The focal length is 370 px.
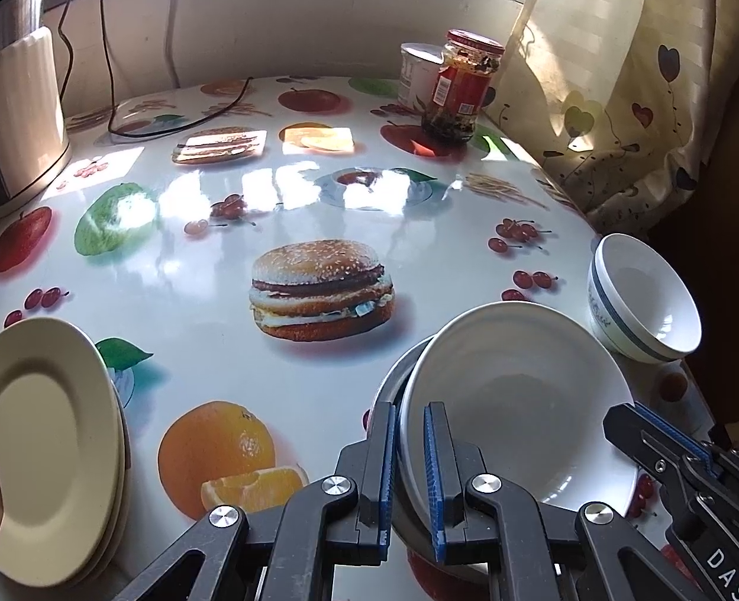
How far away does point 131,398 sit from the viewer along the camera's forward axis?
16.9 centimetres

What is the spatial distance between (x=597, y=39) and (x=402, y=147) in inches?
14.11

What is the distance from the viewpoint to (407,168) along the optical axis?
0.344 meters

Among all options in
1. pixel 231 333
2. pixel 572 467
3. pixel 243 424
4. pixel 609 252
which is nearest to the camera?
pixel 572 467

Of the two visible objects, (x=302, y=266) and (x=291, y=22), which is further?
(x=291, y=22)

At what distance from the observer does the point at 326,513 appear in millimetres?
69

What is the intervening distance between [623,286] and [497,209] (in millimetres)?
140

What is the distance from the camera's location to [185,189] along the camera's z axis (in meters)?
0.278

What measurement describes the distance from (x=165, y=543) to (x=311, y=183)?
28.3 centimetres

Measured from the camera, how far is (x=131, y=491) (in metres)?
0.138

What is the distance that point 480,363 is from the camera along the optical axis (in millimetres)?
145

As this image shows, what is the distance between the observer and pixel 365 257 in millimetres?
258

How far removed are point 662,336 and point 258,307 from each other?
0.303 m

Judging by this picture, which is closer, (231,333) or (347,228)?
(231,333)

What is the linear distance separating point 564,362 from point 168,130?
0.434 metres

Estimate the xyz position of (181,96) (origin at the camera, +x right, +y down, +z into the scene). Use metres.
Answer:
(-0.270, -0.287, 0.404)

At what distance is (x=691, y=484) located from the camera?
0.076 metres

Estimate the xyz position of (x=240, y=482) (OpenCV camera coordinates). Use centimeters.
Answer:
(-6.6, 8.8, 15.5)

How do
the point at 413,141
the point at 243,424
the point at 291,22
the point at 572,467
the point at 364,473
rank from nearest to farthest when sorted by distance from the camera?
1. the point at 364,473
2. the point at 572,467
3. the point at 243,424
4. the point at 413,141
5. the point at 291,22

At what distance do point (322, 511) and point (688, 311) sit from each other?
30.6cm

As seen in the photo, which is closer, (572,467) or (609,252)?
(572,467)

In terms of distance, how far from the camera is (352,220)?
0.281m

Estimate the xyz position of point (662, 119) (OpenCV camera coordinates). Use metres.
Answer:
(0.500, -0.334, 0.422)
